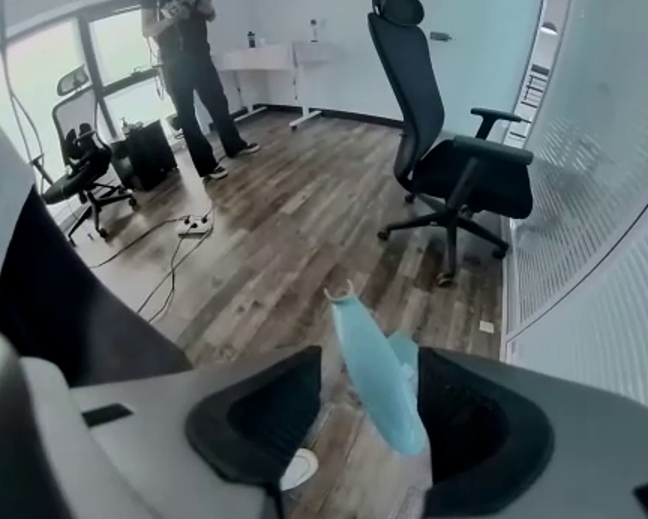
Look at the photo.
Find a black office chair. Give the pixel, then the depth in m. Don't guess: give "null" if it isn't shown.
[455, 164], 0.79 m
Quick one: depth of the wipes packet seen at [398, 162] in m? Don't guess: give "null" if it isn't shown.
null
